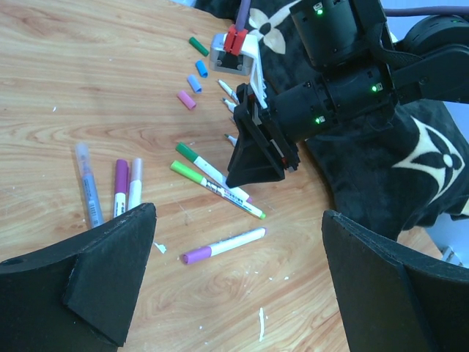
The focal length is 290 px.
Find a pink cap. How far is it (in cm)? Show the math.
Pixel: (183, 95)
Opposite edges: (179, 92), (193, 107)
Span in pixels = sqrt((193 - 179)**2 + (107 - 92)**2) = 21 px
Real span ~ 3.2 cm
Depth = focal length * real span / span in pixels = 290 * 3.2 / 21 = 44.2 cm
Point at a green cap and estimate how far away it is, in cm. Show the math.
Pixel: (179, 168)
Opposite edges: (172, 164), (202, 179)
Span in pixels = sqrt((202 - 172)**2 + (179 - 164)**2) = 34 px
Real span ~ 4.1 cm
Depth = focal length * real span / span in pixels = 290 * 4.1 / 34 = 35.0 cm
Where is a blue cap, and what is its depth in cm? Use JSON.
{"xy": [201, 66], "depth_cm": 49.8}
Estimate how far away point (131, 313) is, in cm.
12.1
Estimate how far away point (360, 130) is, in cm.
46.3
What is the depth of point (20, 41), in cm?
33.2
